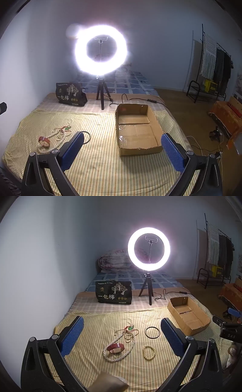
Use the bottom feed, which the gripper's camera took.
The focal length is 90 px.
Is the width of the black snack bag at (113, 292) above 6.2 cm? yes
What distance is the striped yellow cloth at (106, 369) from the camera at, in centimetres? 24.2 cm
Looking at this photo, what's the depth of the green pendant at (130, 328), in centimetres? 41.9 cm
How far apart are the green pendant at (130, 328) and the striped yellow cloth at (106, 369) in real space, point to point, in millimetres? 226 mm
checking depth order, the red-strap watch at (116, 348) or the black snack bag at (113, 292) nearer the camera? the red-strap watch
